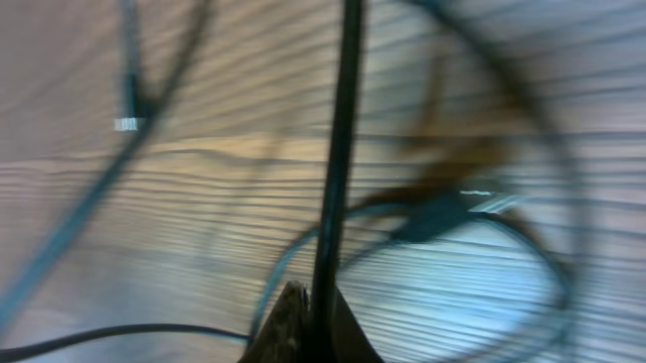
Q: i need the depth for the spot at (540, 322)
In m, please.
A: About 0.123 m
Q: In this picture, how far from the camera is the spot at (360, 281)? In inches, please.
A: About 6.0 in
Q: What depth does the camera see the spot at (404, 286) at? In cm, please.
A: About 14.3 cm
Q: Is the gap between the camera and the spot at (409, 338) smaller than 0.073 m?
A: No
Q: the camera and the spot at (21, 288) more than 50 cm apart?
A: No
